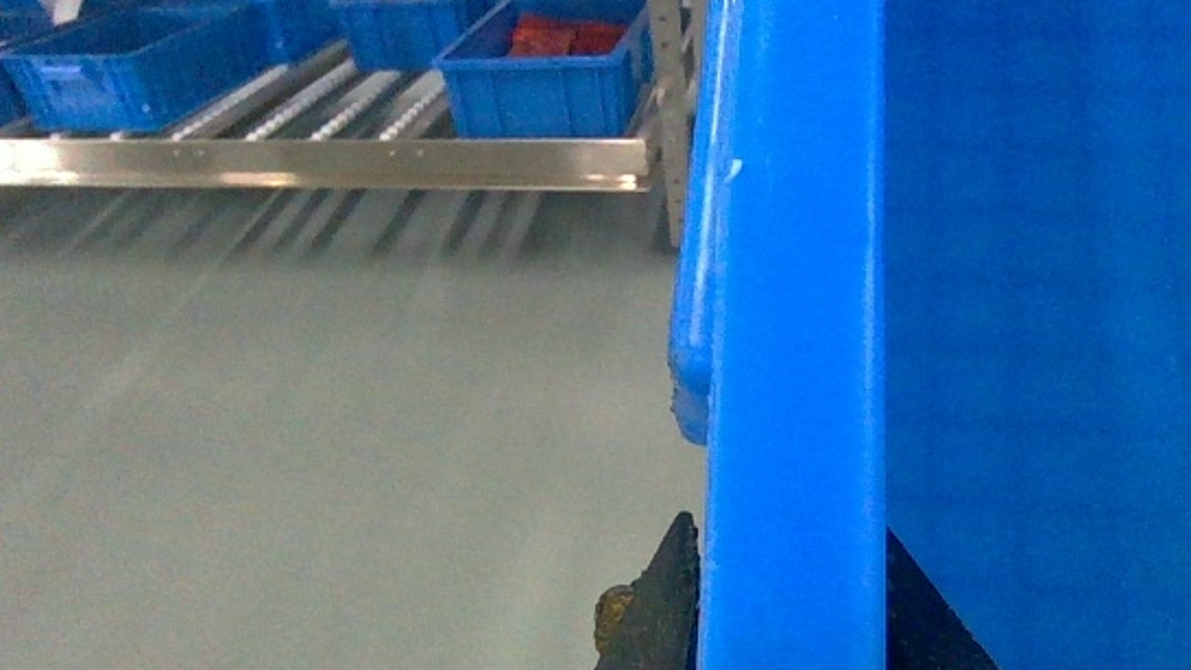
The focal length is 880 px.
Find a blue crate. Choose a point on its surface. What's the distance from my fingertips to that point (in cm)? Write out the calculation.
Where the fingertips would meet: pixel (764, 542), depth ≈ 10.0 cm
Blue crate: pixel (504, 97), depth ≈ 156.7 cm
Forward = object depth − fingertip depth = 156.7 − 10.0 = 146.7 cm
Right of the fingertips ≈ -33.4 cm
Down from the fingertips ≈ -46.3 cm
Straight-line distance = √(forward² + right² + down²) = √(146.7² + (-33.4)² + (-46.3)²) = 157.4 cm
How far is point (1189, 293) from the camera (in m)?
0.24
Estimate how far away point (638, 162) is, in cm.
156.5
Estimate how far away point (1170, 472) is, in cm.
22.3
